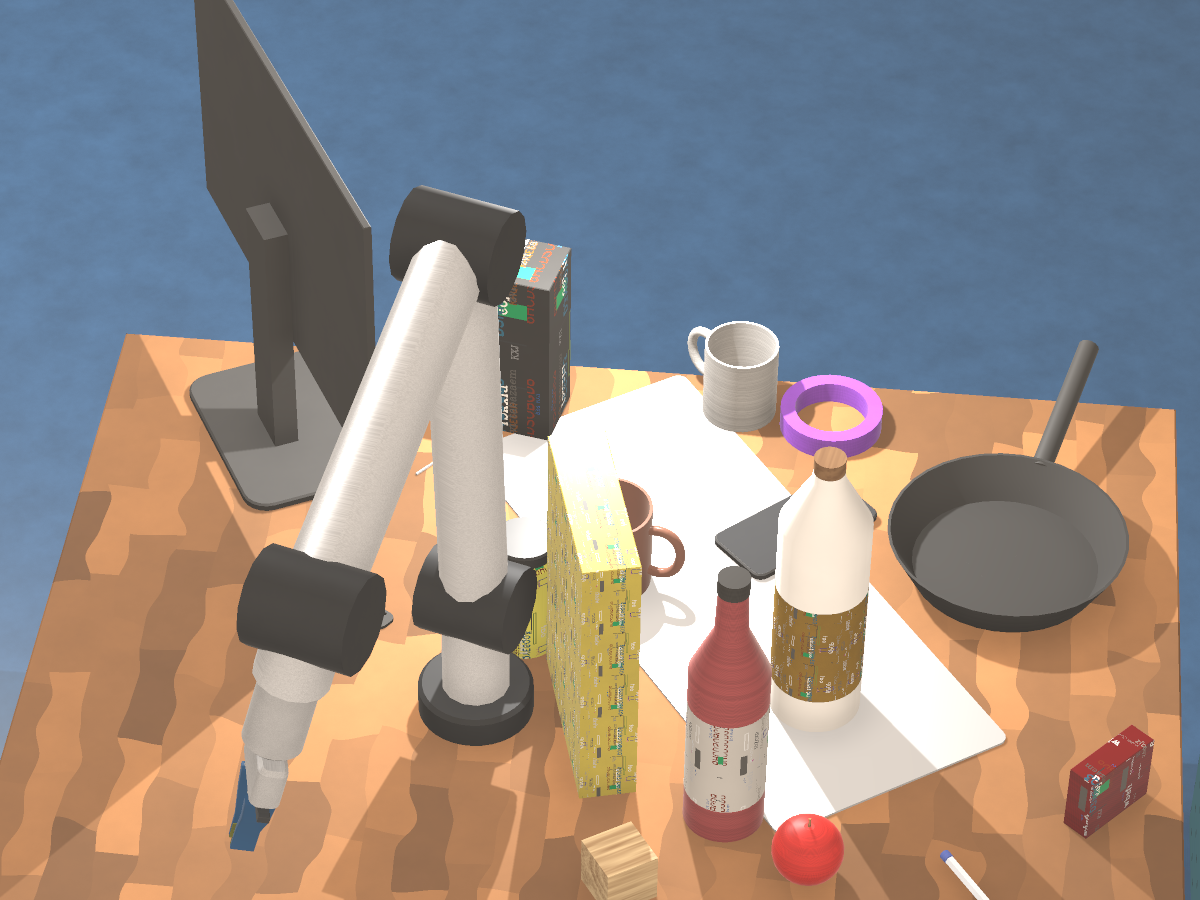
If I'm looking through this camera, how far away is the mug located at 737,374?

4.04 m

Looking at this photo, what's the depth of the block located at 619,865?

3.57 m

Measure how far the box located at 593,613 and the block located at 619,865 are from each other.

0.23 m

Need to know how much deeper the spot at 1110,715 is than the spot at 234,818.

0.53 m

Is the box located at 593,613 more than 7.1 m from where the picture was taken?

no

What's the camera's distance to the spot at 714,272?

5.29 m

